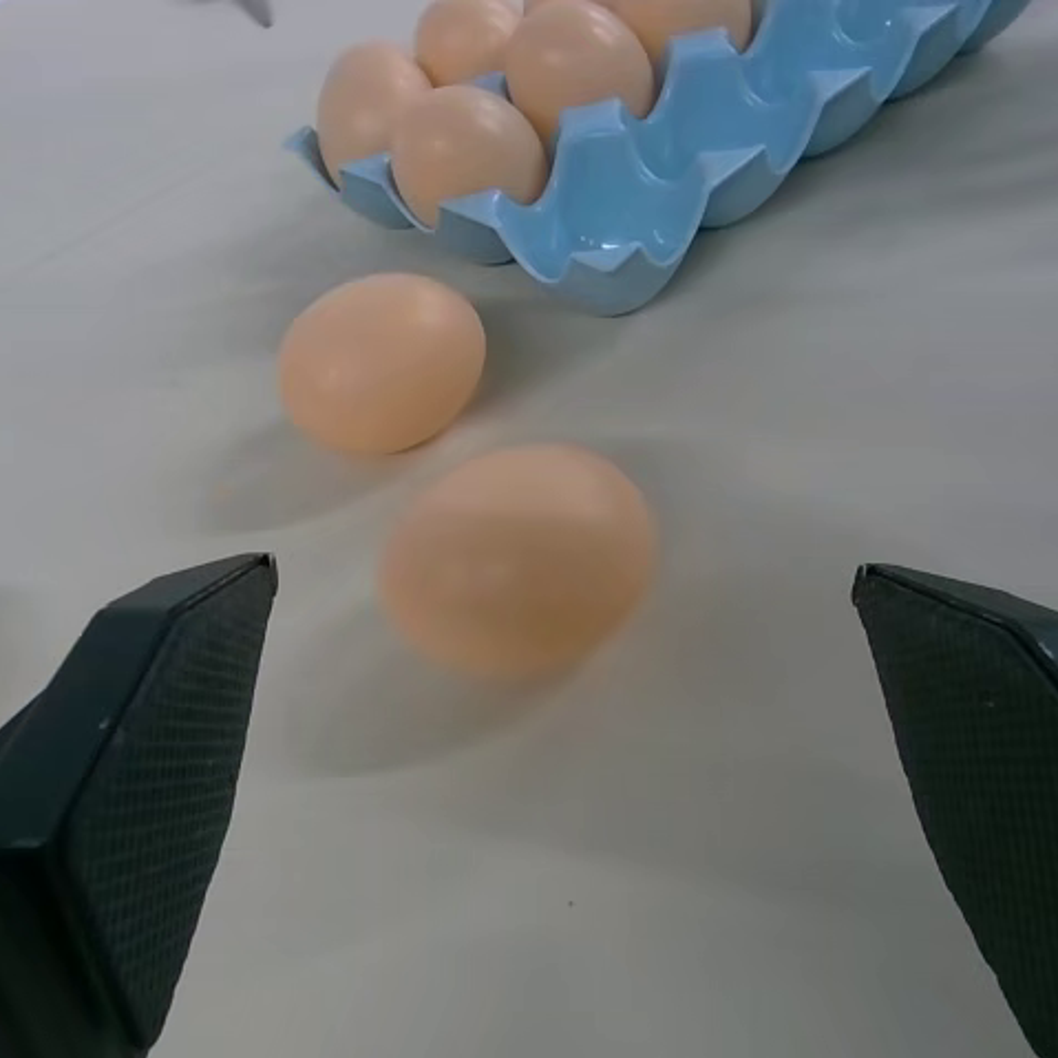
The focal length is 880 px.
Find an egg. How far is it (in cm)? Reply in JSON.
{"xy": [517, 562], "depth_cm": 14.7}
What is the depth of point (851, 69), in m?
0.241
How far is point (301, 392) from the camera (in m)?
0.202
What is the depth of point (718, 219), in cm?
24.4
